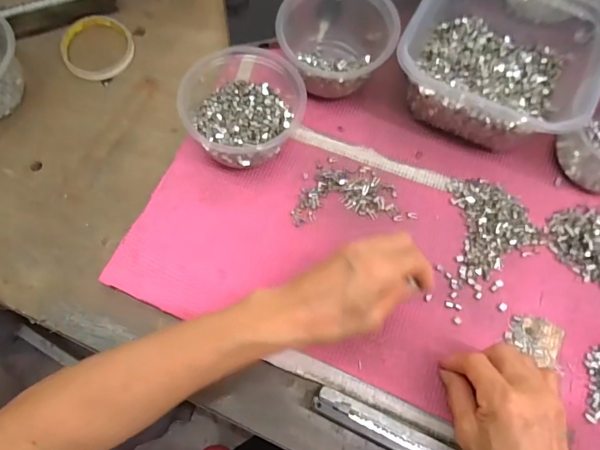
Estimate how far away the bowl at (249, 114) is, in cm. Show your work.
Edges: (176, 106), (306, 106)
Real span ≈ 12.8 cm
Span in pixels = 306 − 176 = 130 px
Focal length ≈ 420 px
Depth = focal length × real span ÷ span in pixels = 420 × 12.8 ÷ 130 = 41.4 cm
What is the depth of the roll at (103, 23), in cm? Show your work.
Edges: (59, 48), (135, 48)
Real span ≈ 8.8 cm
Span in pixels = 135 − 59 = 76 px
Depth = focal length × real span ÷ span in pixels = 420 × 8.8 ÷ 76 = 48.6 cm
